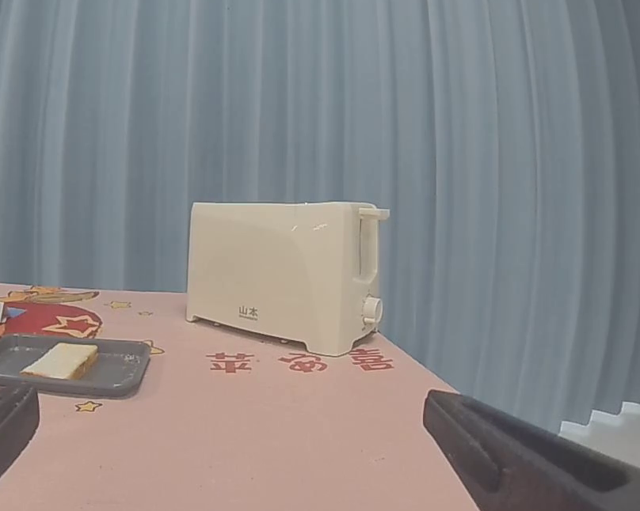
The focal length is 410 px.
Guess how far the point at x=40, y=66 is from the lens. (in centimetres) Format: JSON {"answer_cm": 100.9}
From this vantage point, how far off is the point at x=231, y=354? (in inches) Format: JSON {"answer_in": 16.8}
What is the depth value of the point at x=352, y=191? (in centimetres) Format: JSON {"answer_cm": 128.0}
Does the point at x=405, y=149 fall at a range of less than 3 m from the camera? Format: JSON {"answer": true}
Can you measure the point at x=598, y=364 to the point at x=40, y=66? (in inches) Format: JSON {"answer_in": 94.7}
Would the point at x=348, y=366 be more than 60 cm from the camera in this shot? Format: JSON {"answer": false}
